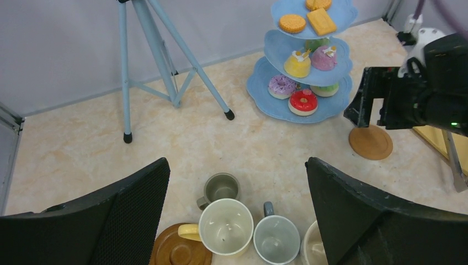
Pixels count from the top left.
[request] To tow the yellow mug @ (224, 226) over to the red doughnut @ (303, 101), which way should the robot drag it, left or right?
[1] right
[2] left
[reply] 1
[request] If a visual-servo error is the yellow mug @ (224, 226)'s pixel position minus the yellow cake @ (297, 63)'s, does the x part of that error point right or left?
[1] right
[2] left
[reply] 2
